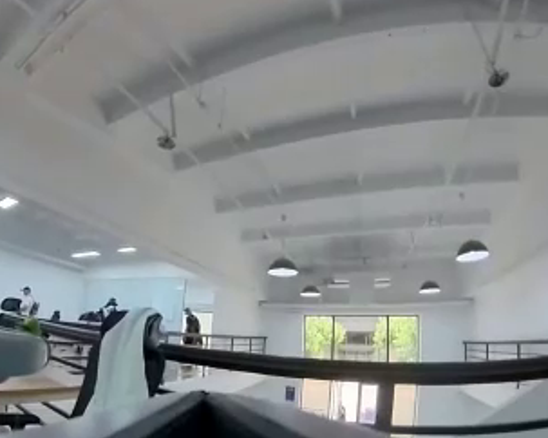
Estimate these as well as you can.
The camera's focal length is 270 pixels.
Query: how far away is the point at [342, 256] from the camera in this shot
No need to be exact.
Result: 694 centimeters.
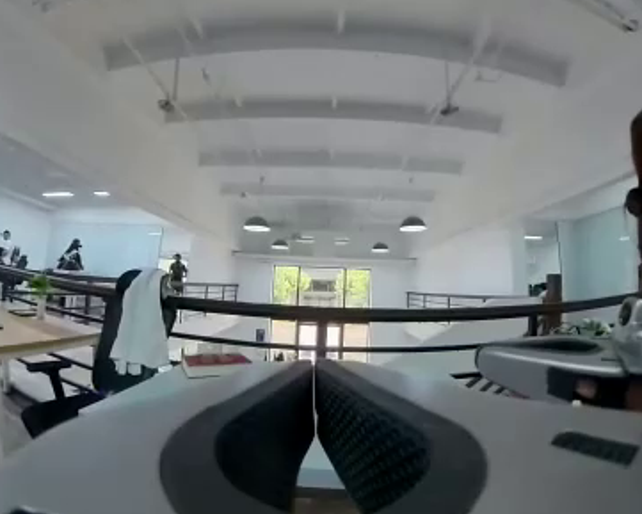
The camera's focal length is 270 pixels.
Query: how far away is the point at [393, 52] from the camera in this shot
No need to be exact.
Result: 237 centimeters.
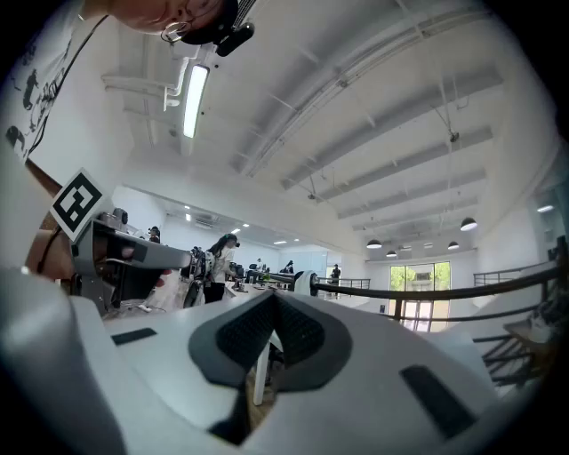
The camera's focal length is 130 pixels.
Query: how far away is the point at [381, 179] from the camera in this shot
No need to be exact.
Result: 332 centimeters.
